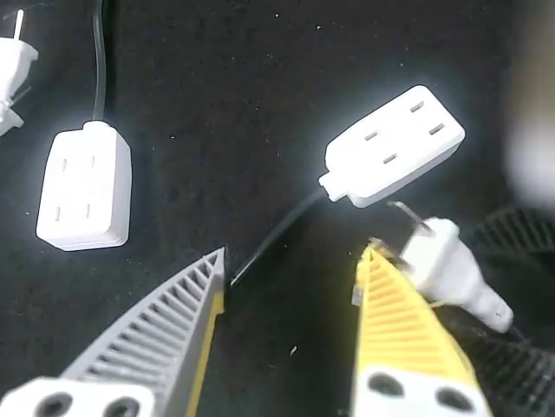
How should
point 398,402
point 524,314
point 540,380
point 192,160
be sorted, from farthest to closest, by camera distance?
1. point 192,160
2. point 524,314
3. point 540,380
4. point 398,402

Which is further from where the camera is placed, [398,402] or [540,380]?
[540,380]

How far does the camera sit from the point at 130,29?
0.211m

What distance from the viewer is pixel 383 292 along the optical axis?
9.8cm

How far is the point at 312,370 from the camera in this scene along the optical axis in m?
0.145

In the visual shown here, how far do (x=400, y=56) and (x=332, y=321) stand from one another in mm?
130

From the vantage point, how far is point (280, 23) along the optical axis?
20.6 cm

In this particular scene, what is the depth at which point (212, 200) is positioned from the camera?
17.2cm

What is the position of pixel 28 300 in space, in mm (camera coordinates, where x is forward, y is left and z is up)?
(161, 97, -40)

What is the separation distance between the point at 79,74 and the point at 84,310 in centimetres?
11.8

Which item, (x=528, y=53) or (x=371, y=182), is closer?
(x=371, y=182)

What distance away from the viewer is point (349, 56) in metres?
0.195

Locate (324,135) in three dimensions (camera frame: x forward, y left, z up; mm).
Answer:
(180, -26, 30)

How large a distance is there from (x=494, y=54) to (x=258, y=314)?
16.4cm

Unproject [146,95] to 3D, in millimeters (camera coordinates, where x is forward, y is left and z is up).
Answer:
(194, 59, 53)

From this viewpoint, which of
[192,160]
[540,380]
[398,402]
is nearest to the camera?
[398,402]

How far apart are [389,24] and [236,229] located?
0.130 metres

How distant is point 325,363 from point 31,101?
0.184 m

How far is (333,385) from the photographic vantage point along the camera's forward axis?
142 mm

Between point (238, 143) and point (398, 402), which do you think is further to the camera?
point (238, 143)

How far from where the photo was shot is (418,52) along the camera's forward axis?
193 mm

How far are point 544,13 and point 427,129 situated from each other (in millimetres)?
109

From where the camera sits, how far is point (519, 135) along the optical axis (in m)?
0.173
